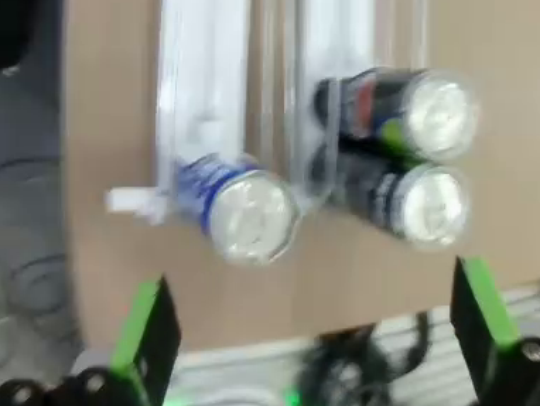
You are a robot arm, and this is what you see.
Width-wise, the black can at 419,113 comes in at 2 inches.
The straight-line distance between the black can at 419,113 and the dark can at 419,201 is 2 inches.
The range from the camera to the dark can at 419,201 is 12 inches.
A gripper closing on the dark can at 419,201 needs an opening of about 2 inches.
